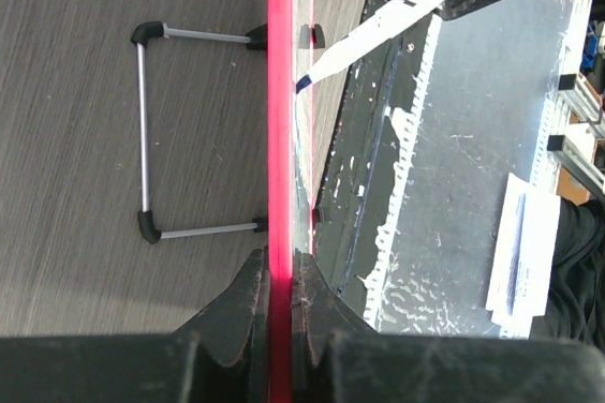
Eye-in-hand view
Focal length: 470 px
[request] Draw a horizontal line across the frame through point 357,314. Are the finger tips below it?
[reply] Nope.
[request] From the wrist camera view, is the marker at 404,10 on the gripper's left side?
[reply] Nope
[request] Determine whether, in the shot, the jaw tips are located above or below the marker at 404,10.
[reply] The jaw tips appear below the marker at 404,10 in the shot.
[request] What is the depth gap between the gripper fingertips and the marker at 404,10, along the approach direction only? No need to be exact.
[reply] 6 centimetres from the fingertips.
